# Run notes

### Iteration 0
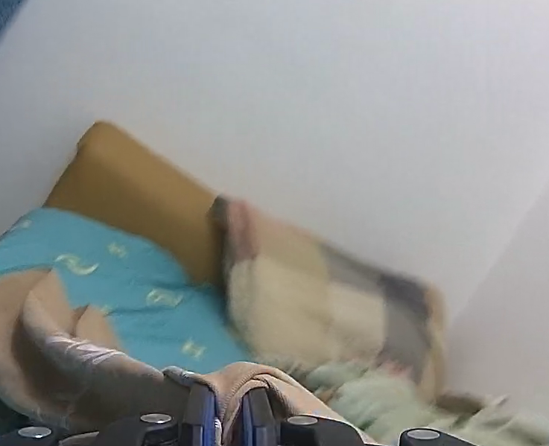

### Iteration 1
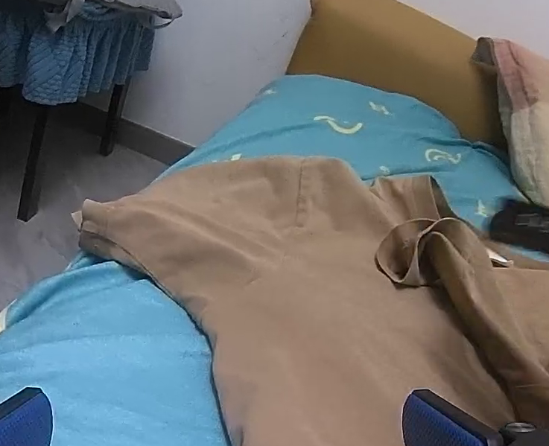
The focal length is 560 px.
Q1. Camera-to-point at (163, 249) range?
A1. 34 centimetres

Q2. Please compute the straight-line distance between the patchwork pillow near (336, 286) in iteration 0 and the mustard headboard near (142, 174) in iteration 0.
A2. 49 centimetres

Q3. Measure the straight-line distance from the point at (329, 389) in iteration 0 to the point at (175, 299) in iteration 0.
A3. 33 centimetres

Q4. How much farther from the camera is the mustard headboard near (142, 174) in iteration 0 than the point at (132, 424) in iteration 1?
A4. 94 centimetres

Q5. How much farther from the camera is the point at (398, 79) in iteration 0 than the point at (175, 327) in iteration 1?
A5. 106 centimetres

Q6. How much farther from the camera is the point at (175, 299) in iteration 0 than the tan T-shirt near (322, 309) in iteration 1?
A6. 67 centimetres

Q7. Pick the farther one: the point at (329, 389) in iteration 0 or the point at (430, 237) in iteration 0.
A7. The point at (430, 237) in iteration 0

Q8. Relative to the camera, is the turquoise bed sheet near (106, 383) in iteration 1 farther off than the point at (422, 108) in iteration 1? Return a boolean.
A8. False

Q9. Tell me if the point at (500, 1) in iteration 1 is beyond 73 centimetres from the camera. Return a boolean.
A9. True

